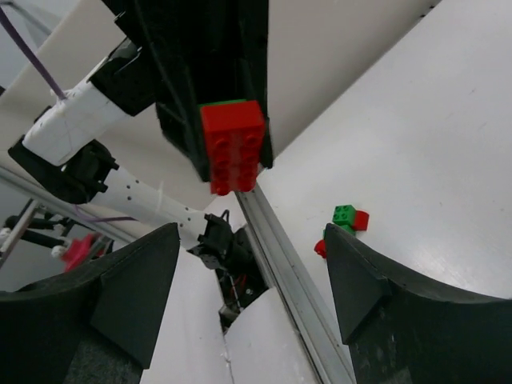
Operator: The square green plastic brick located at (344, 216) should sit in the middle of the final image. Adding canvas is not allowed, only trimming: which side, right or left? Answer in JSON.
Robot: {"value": "left"}
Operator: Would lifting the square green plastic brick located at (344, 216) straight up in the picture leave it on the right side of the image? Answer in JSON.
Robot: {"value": "yes"}
